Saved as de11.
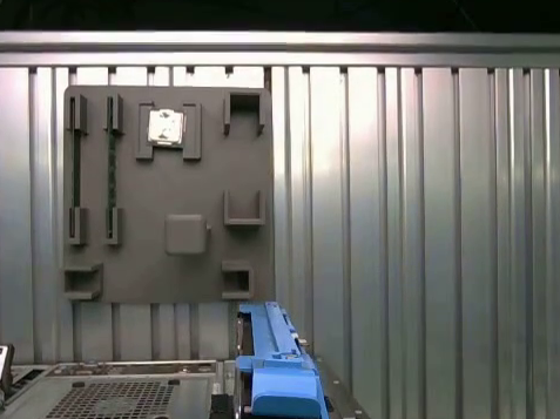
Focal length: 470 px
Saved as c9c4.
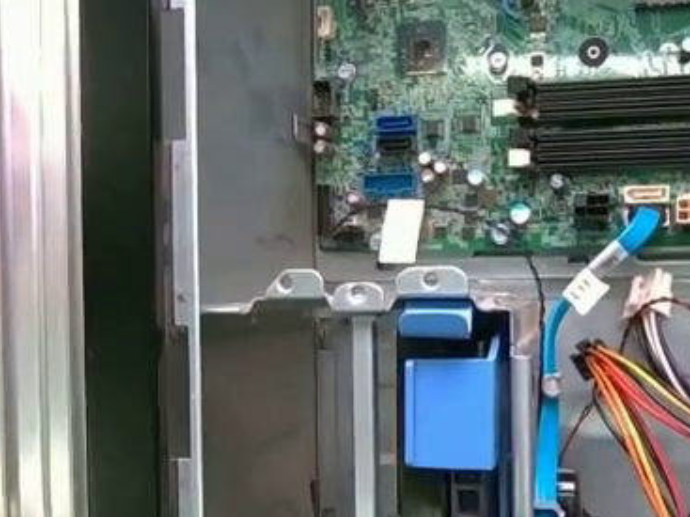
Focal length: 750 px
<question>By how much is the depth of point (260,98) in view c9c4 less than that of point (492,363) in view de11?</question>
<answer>20.8 cm</answer>
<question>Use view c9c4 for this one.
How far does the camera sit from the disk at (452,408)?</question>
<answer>17.3 cm</answer>
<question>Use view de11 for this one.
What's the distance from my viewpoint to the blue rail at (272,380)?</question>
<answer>12.5 cm</answer>
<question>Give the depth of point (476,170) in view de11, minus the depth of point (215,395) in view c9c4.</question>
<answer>26.6 cm</answer>
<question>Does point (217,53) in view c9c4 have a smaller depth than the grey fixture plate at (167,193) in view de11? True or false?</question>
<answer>true</answer>
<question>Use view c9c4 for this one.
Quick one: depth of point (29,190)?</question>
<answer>39.7 cm</answer>
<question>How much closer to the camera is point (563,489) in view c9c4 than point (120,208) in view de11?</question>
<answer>16.9 cm</answer>
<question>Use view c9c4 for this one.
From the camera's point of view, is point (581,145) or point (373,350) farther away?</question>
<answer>point (581,145)</answer>
